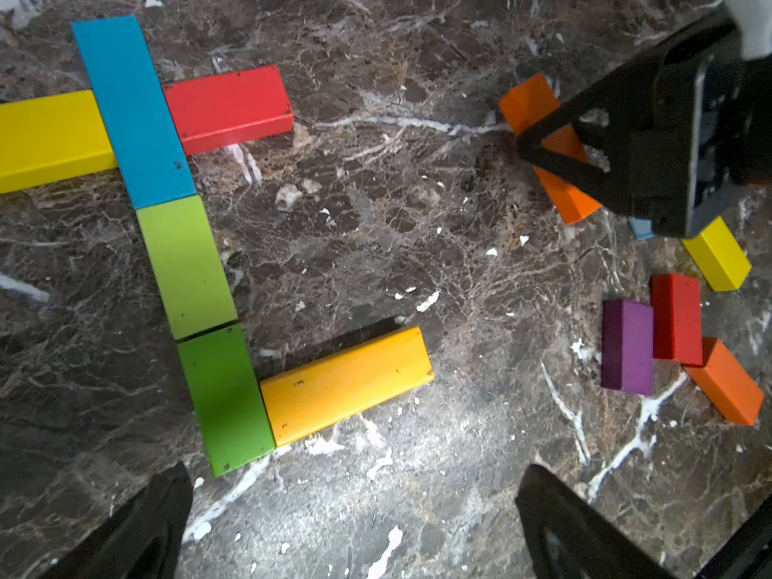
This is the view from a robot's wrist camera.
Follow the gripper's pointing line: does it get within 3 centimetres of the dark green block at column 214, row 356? No.
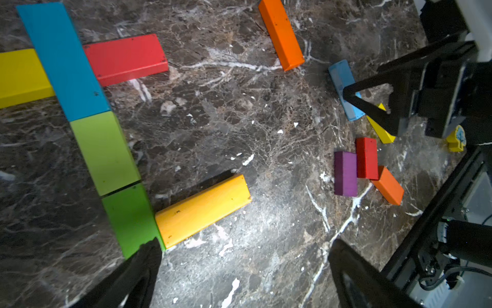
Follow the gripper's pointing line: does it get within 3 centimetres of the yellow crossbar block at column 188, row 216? No.
